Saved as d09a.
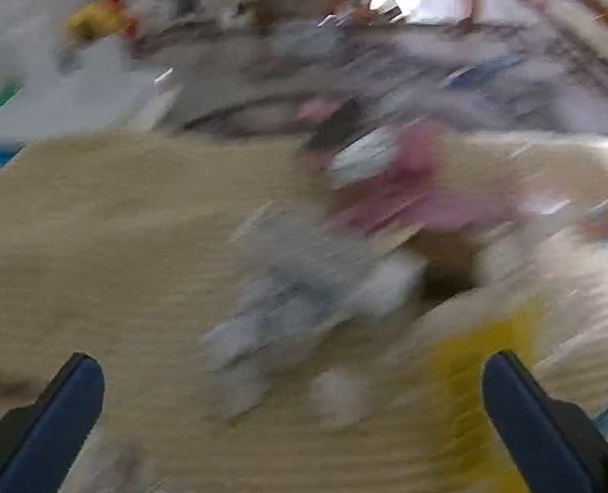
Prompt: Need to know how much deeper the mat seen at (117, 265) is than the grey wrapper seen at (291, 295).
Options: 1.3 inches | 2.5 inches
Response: 2.5 inches

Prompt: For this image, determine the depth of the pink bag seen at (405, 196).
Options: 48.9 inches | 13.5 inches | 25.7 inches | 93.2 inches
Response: 13.5 inches

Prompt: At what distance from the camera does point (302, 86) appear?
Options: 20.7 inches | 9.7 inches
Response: 20.7 inches

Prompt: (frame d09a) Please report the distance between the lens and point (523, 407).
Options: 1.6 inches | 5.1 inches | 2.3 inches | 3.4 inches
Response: 3.4 inches

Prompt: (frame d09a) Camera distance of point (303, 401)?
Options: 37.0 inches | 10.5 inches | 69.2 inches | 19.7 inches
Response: 10.5 inches

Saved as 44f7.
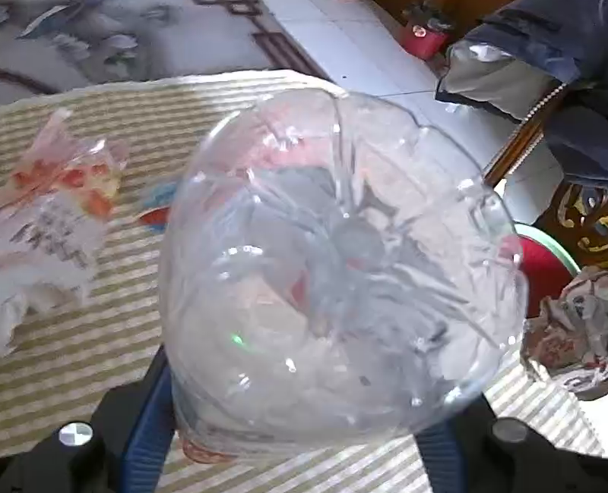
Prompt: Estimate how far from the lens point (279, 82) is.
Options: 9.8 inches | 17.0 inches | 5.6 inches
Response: 17.0 inches

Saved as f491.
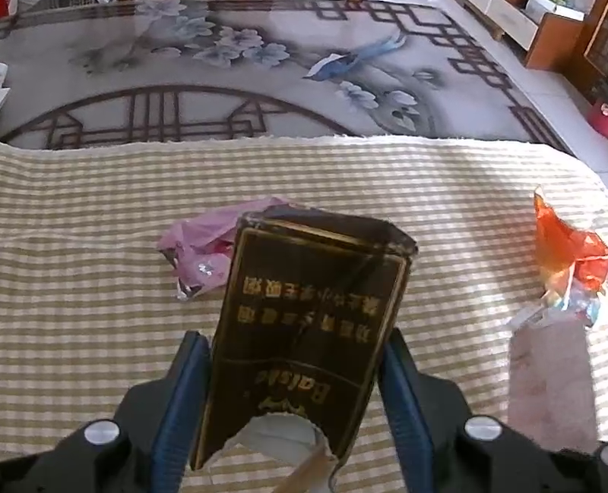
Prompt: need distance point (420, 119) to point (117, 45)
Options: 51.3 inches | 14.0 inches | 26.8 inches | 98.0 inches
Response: 14.0 inches

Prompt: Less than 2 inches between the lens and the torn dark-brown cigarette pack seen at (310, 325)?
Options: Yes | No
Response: No

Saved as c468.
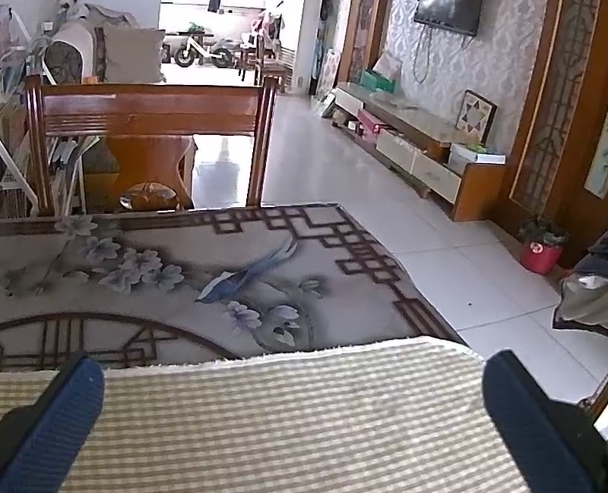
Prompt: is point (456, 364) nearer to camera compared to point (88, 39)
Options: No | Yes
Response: Yes

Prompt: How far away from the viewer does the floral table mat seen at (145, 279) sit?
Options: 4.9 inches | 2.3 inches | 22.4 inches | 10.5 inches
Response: 22.4 inches

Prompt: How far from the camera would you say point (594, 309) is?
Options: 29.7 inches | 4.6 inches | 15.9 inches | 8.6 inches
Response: 29.7 inches

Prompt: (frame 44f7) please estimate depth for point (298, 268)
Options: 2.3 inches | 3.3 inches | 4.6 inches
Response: 3.3 inches

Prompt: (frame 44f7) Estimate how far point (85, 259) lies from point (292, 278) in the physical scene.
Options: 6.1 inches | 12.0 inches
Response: 6.1 inches

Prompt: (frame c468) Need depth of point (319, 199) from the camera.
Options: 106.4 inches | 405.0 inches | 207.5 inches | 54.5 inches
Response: 106.4 inches

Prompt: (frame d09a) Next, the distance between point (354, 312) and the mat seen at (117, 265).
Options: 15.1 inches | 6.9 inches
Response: 6.9 inches

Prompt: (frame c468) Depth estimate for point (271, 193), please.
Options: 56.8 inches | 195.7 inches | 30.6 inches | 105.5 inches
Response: 105.5 inches

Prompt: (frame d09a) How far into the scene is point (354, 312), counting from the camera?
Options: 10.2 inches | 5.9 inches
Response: 10.2 inches

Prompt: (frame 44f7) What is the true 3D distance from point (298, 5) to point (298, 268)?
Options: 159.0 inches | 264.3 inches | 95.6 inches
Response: 95.6 inches

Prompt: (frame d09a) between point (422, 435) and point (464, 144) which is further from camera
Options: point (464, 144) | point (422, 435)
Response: point (464, 144)

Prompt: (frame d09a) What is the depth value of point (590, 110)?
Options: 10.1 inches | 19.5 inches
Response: 19.5 inches

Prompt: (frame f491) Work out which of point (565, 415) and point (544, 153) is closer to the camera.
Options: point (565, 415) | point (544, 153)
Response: point (565, 415)

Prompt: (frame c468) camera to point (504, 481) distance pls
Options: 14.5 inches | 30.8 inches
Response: 14.5 inches

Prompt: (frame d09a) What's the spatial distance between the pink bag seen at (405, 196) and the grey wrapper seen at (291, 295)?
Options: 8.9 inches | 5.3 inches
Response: 5.3 inches

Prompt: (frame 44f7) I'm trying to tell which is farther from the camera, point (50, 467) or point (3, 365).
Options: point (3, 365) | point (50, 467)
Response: point (3, 365)

